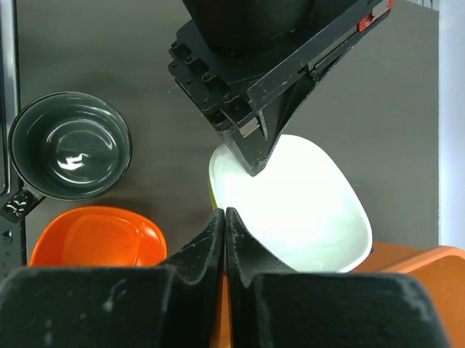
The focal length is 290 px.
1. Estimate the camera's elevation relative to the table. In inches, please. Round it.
Around 14 in
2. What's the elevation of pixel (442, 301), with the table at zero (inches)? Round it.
Around 5 in
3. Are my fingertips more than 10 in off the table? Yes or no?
No
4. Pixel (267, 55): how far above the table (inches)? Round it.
Around 10 in
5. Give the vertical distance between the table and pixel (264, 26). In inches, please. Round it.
Around 10 in
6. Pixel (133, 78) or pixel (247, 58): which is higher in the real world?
Pixel (247, 58)
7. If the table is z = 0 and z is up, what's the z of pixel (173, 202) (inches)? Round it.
Around 0 in
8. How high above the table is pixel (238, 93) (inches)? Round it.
Around 9 in
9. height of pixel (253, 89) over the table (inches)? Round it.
Around 10 in
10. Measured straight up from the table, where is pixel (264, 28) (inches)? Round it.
Around 10 in
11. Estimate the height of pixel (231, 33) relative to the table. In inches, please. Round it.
Around 10 in
